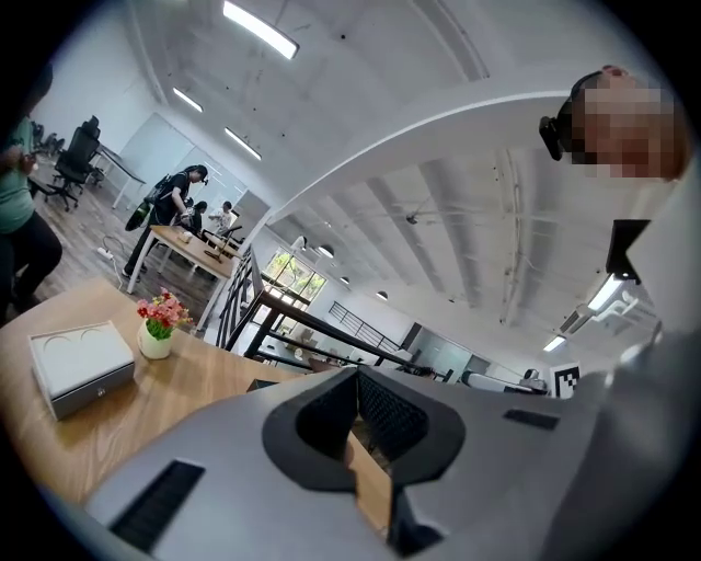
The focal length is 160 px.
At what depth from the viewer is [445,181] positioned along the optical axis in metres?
2.157

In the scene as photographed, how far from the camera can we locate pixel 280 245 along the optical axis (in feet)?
20.248

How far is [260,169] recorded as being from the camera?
374.2 cm

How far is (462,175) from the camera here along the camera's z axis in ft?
6.180

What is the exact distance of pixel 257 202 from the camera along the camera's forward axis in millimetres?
4202

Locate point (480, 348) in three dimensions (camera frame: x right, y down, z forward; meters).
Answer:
(4.344, 2.215, 4.614)

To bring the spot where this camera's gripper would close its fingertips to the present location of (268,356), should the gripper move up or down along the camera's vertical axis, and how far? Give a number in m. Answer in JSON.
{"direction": "down", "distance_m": 0.486}

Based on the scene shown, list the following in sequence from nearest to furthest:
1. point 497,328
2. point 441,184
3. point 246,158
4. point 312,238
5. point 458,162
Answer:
point 458,162 < point 441,184 < point 246,158 < point 497,328 < point 312,238

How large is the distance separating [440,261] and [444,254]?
377 mm

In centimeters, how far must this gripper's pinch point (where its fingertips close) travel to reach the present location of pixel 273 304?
102.0

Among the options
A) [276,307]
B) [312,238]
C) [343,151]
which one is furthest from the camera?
[312,238]

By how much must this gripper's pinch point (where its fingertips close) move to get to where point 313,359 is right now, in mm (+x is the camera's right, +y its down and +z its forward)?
(-317, 551, 1123)

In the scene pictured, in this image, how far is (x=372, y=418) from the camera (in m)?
0.083

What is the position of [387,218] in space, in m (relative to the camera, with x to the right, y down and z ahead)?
(0.831, -1.579, 3.789)

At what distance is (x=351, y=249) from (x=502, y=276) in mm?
4872

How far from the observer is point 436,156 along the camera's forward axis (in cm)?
71.0

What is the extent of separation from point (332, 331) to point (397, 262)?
4611 millimetres

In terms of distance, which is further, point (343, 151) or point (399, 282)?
point (399, 282)

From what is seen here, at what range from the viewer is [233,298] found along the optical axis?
1.737 metres

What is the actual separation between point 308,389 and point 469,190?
3.019 m

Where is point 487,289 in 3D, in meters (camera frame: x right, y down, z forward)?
(3.559, 0.151, 3.654)

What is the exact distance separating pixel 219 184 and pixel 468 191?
5700 mm

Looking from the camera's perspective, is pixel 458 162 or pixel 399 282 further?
pixel 399 282

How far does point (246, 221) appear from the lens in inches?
166.26

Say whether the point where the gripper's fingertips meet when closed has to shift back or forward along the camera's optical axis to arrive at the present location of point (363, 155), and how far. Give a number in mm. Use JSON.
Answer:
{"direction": "forward", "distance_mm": 896}

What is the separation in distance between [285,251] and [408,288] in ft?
16.835
